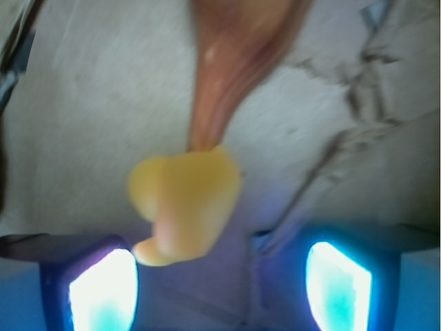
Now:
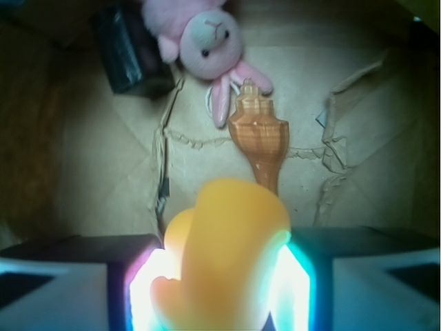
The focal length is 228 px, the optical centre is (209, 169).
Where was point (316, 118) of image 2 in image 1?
[365, 9]
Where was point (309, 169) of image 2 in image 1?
[321, 102]
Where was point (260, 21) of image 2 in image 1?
out of view
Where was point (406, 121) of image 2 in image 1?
out of view
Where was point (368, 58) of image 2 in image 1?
out of view
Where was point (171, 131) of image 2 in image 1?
out of view
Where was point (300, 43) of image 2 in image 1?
out of view
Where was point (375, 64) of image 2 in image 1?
out of view
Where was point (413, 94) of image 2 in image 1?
out of view
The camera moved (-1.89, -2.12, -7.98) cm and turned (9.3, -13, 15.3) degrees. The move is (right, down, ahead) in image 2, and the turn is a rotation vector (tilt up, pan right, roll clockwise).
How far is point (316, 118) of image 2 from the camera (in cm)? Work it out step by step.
Match in image 1: (365, 9)
Lens distortion: too large to triangulate
Depth ≈ 14.2 cm
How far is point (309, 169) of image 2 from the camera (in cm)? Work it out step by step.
Match in image 1: (321, 102)
Lens distortion: small
With the camera's turn undone = (321, 102) rotated by (-9.3, 13, -15.3) degrees = (366, 97)
Shift in y = 97 - 169 = -72 px
Pixels from centre = 97 - 169 = -72 px
Depth = (focal length * move down - pixels from centre * move ahead) / shift = (228 * (-2.12) - (-72) * (-7.98)) / (-72) = (-483.36 - 574.56) / (-72) = -1057.92 / (-72) = 14.7 cm
